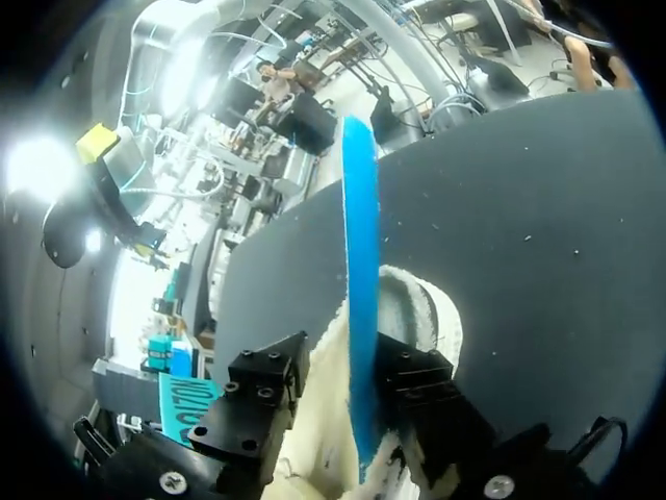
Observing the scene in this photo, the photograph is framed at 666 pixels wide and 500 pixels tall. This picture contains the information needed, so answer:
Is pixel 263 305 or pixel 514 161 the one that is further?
pixel 263 305

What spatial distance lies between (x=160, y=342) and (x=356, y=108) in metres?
2.85

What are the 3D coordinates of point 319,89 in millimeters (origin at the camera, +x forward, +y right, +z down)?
(3172, -359, -3087)

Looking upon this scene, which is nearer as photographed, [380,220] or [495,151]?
[495,151]

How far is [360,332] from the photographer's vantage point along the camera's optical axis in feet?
0.26

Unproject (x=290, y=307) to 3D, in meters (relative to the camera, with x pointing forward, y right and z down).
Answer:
(0.274, -0.063, 0.065)

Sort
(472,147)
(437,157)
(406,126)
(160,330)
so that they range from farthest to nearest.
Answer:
(160,330)
(406,126)
(437,157)
(472,147)

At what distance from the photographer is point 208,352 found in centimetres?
98.7

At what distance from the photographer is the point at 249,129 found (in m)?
1.79

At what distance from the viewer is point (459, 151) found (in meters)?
0.16

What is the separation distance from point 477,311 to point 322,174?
6.404 feet

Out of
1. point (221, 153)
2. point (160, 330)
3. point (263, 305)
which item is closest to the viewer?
point (263, 305)

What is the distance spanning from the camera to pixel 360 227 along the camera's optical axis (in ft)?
0.25

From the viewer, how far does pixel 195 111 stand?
13.074 feet

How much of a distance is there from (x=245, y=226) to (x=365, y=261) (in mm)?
3206

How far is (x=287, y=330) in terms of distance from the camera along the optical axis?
26.4 cm

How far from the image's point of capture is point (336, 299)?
21.9 centimetres

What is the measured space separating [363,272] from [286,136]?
222.1 cm

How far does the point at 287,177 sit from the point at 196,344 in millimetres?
1448

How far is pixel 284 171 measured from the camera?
1.77m

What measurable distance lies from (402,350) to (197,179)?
3.71 metres

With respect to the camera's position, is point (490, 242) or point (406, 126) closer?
point (490, 242)

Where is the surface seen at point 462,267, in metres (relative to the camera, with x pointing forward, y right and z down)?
(0.138, 0.086, 0.007)
